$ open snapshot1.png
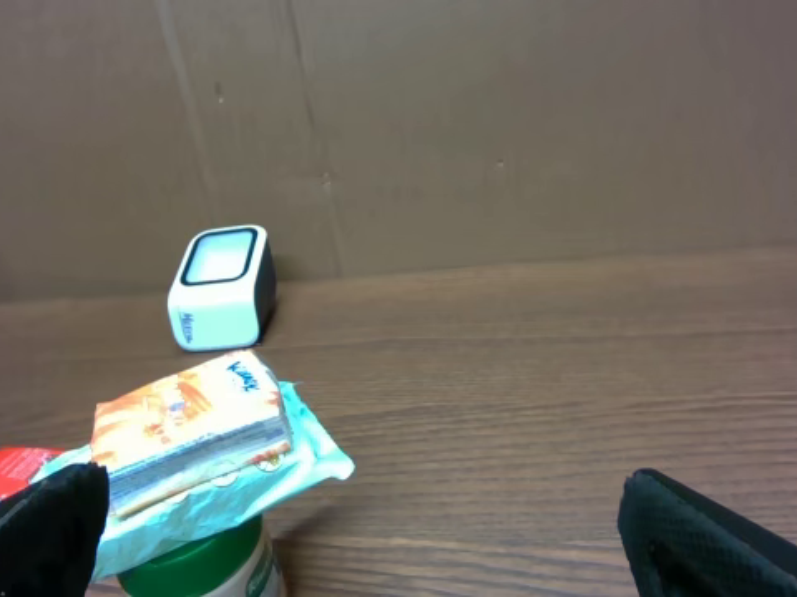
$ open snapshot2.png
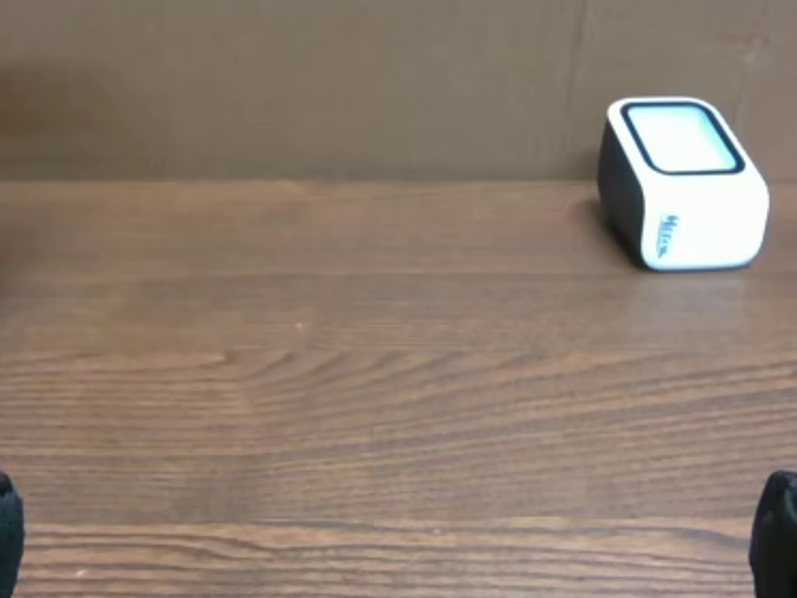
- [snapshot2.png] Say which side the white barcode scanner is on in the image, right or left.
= right
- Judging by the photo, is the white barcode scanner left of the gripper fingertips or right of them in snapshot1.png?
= left
